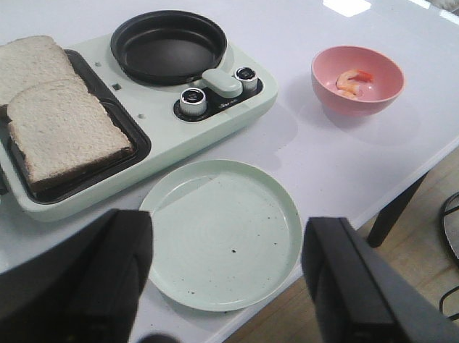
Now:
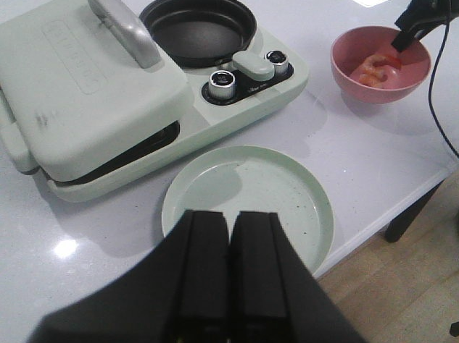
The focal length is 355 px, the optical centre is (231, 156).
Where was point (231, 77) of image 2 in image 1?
[201, 94]
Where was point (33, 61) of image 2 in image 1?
[4, 84]
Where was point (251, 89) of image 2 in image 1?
[222, 105]
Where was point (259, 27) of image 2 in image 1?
[230, 44]
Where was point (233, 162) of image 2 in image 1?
[206, 176]
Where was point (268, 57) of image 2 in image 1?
[238, 74]
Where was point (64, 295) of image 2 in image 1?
hidden
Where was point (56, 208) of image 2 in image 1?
[29, 228]
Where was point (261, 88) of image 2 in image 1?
[231, 104]
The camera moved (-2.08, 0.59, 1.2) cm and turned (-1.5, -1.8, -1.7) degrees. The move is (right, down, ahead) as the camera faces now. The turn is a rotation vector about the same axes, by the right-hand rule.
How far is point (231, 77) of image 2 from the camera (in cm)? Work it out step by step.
Match in image 1: (201, 94)
Lens distortion: small
Corrected for the turn = (201, 94) rotated by (1.5, 1.8, 1.7) degrees = (214, 84)
Shift in x = 214 - 231 = -17 px
Pixels from centre = 214 - 231 = -17 px
Depth = (focal length * move right - pixels from centre * move ahead) / shift = (355 * (-2.08) - (-17) * 1.2) / (-17) = (-738.4 - (-20.4)) / (-17) = -718 / (-17) = 42.2 cm
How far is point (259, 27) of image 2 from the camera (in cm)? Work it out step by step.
Match in image 1: (230, 44)
Lens distortion: small
Corrected for the turn = (230, 44) rotated by (1.5, 1.8, 1.7) degrees = (245, 34)
Shift in x = 245 - 259 = -14 px
Pixels from centre = 245 - 231 = 14 px
Depth = (focal length * move right - pixels from centre * move ahead) / shift = (355 * (-2.08) - 14 * 1.2) / (-14) = (-738.4 - 16.8) / (-14) = -755.2 / (-14) = 53.9 cm
